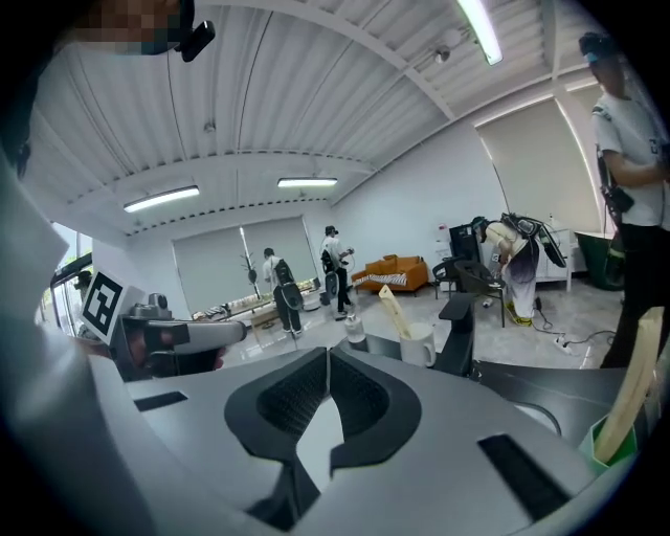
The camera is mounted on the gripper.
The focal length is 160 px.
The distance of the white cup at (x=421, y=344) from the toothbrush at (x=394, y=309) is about 0.10 m.
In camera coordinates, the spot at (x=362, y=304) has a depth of 3.06 m.
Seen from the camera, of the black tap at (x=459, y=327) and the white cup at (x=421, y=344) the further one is the white cup.
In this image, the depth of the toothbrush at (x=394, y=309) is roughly 0.35 m.
